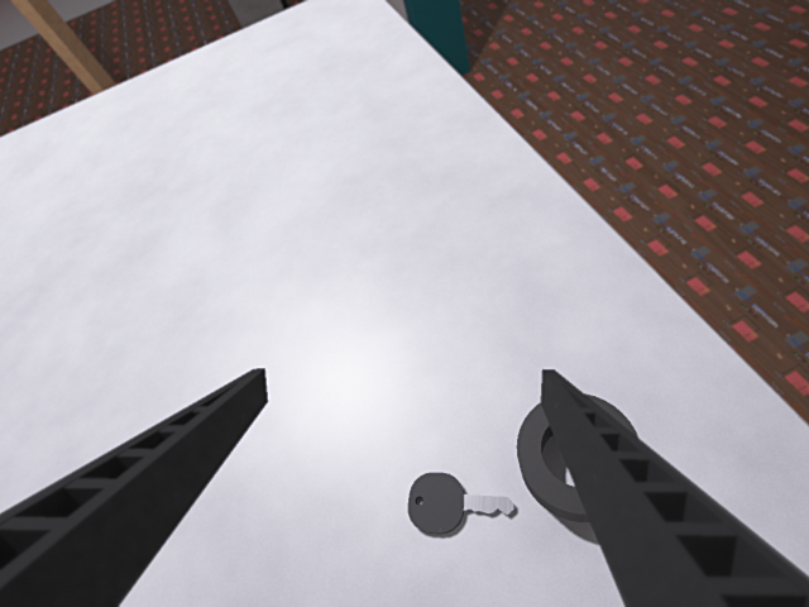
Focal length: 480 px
Tell me the along-axis distance from the gripper's tips to the key at (448, 503).
about 8.2 cm
How far in the gripper's pointing direction does the spot at pixel (240, 452) lie beyond the fingertips?
about 12.3 cm
Is the key at (448, 503) left or right of the gripper, and by how much?
right by 1.3 cm
